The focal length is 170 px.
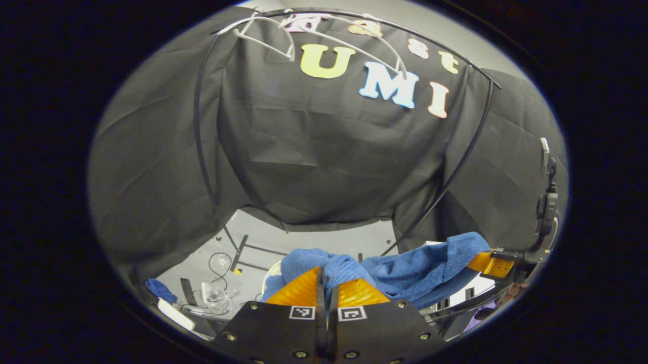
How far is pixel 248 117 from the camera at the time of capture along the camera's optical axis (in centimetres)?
85.6

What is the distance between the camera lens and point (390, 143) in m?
0.94

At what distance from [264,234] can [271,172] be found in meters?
0.51

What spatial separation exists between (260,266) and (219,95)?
4.207 feet

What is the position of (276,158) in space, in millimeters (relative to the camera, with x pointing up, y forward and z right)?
(188, 998, -310)

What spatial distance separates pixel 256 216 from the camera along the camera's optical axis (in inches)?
46.91

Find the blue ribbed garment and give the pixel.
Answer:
[420, 270]

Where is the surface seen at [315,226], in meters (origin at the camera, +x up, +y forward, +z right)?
(-0.377, 1.227, -0.066)

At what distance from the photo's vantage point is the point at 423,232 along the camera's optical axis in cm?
114.3

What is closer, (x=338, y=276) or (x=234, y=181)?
(x=338, y=276)

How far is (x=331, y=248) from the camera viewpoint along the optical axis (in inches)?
42.47

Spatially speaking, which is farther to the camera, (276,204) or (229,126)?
(276,204)

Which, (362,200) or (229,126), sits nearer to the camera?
(229,126)

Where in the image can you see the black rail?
[405,28]

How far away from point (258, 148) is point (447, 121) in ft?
4.41

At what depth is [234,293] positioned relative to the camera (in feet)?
1.97

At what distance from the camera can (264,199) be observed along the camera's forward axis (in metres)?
1.19

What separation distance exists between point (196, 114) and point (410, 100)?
1.11 meters

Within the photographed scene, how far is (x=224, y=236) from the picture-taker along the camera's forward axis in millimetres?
938
